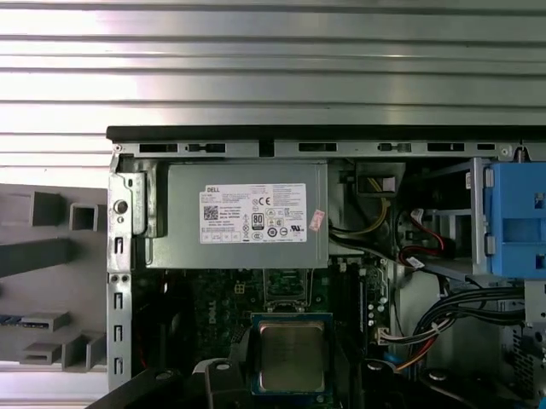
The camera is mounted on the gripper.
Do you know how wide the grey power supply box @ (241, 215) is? I'd put it at 7.7 cm.
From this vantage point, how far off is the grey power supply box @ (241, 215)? It's roughly 24.7 cm from the lens.
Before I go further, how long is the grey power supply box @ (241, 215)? I'd guess 11.6 cm.
